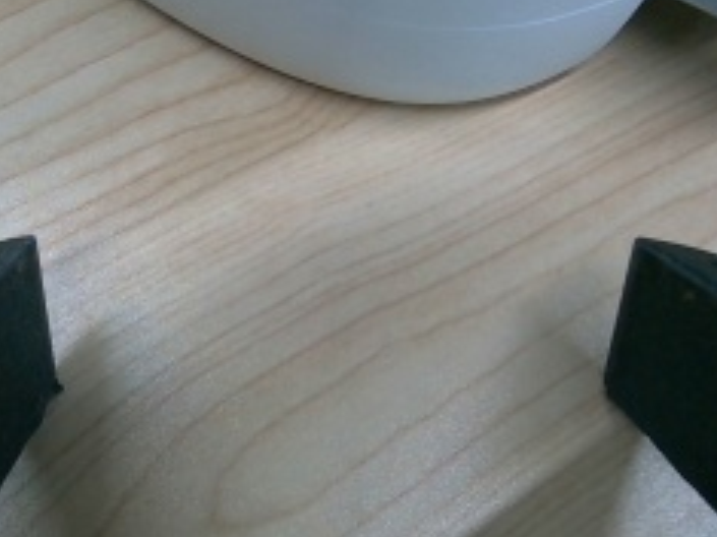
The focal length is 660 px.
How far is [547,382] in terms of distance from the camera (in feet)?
0.339

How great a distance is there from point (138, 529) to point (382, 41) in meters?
0.083

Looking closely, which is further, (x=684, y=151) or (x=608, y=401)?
(x=684, y=151)

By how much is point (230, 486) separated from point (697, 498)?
2.61 inches

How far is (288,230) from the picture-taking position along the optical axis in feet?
0.361

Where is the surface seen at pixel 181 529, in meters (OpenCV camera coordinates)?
(-0.024, 0.036, 0.088)

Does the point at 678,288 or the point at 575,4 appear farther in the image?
the point at 575,4

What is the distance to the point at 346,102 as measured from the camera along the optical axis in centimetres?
12.3

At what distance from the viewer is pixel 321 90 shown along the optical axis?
0.124 meters

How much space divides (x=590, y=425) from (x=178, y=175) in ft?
0.252

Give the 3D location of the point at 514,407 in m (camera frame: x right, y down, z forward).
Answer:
(0.023, 0.021, 0.101)

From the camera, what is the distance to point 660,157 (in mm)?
124

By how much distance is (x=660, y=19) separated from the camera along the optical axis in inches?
5.46

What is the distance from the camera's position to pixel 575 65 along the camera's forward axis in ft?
0.414

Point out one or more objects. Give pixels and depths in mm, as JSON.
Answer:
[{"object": "bin", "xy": [401, 1], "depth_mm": 102}]

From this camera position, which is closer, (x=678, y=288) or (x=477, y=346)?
(x=678, y=288)

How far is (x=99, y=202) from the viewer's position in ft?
0.356
